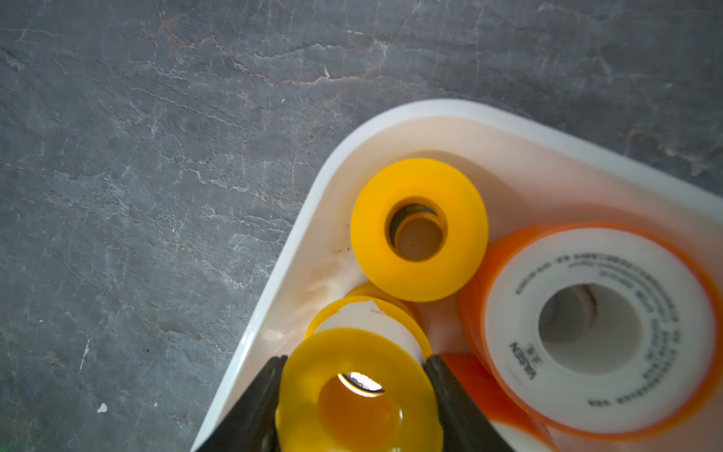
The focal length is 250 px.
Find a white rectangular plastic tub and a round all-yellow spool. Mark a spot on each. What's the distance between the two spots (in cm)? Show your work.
White rectangular plastic tub: at (543, 176), depth ≈ 9.4 cm
Round all-yellow spool: at (427, 259), depth ≈ 10.8 cm
Difference across the image ≈ 4.9 cm
Depth difference = 10.8 - 9.4 = 1.4 cm
Distance = sqrt(difference across the image^2 + depth difference^2) = sqrt(4.9^2 + 1.4^2) = 5.1 cm
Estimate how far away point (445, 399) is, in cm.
7.3
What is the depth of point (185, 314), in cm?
19.2
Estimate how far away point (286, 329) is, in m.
0.125
